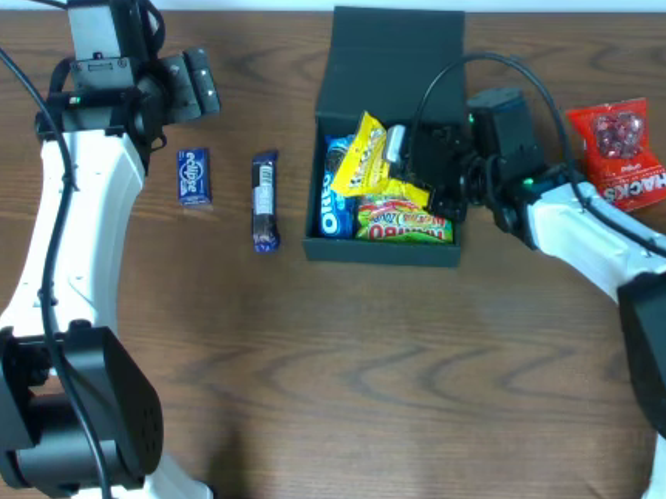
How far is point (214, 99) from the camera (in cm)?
75.5
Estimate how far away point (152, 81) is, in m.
0.674
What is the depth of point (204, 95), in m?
0.752
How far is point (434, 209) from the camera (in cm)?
80.8
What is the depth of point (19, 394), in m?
0.479
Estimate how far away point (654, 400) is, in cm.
51.8
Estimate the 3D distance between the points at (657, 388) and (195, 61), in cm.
55.9
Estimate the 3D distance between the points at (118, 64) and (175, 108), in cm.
13.9
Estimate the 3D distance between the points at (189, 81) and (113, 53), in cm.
13.6
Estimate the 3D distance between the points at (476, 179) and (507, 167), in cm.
6.3
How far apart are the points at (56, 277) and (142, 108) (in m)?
0.172
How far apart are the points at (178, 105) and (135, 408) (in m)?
0.373
